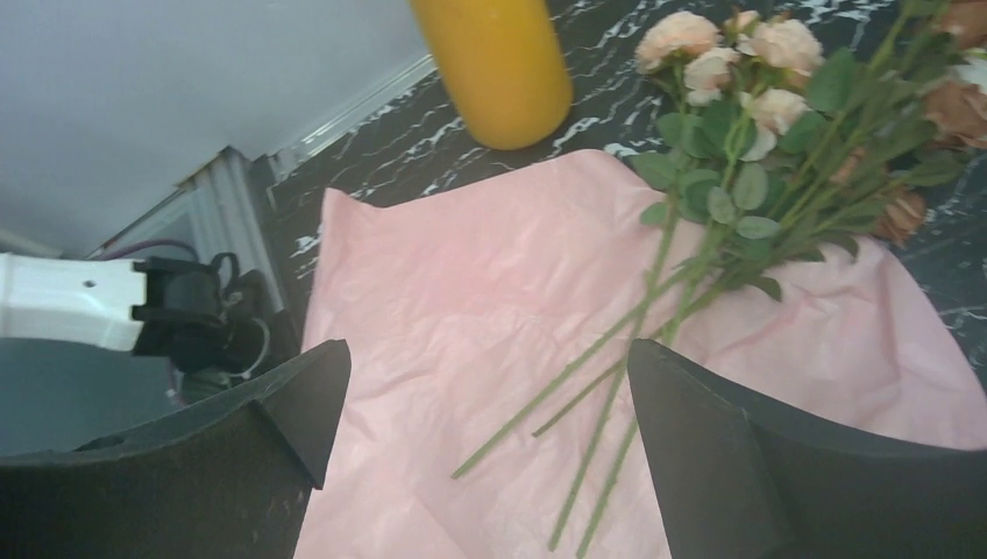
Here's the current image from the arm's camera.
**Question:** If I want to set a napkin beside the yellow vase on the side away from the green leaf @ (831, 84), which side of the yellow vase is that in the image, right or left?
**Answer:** left

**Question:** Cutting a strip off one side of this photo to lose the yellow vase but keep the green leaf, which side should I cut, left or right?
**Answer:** left

